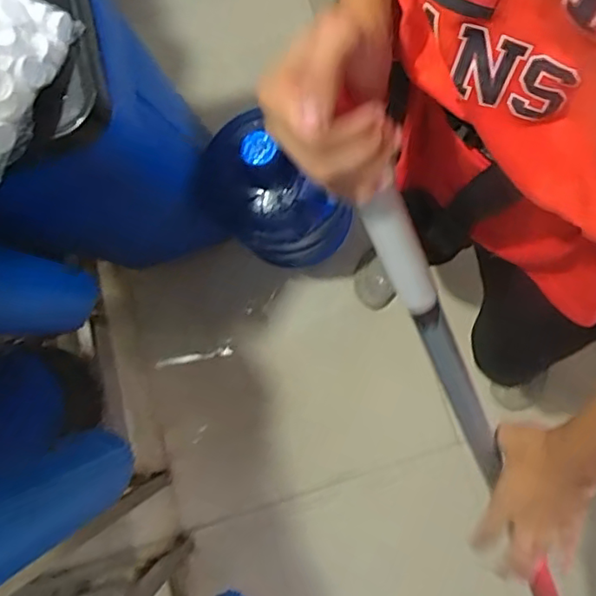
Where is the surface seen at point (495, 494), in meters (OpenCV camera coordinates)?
(0.183, 0.169, 0.572)

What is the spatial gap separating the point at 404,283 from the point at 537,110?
145 mm

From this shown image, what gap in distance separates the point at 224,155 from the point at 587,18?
0.864m

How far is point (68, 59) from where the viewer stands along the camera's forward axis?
0.606m

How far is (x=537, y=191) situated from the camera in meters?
0.350

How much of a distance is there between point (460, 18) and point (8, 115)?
0.452 metres

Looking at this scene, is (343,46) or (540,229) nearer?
(343,46)

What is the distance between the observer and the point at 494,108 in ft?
1.063

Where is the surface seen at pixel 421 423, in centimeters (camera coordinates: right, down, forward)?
(27.5, 25.2, 134.8)

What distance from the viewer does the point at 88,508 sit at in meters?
0.790

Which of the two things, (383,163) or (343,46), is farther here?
(383,163)

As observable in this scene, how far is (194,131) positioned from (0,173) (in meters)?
0.506

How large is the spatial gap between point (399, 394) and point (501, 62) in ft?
3.675

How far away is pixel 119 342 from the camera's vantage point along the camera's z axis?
58.55 inches

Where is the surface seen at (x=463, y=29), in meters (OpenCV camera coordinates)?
(0.089, -0.145, 0.285)

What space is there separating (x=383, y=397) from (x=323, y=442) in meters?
0.160

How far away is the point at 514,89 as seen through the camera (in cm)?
30.7

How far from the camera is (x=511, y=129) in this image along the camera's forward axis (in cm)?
33.1

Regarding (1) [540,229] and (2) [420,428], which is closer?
(1) [540,229]

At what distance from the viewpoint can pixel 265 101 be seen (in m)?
0.317

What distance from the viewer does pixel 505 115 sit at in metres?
0.325

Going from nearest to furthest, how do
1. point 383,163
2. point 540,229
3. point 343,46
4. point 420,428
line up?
point 343,46 → point 383,163 → point 540,229 → point 420,428

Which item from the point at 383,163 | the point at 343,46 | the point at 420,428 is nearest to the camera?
the point at 343,46
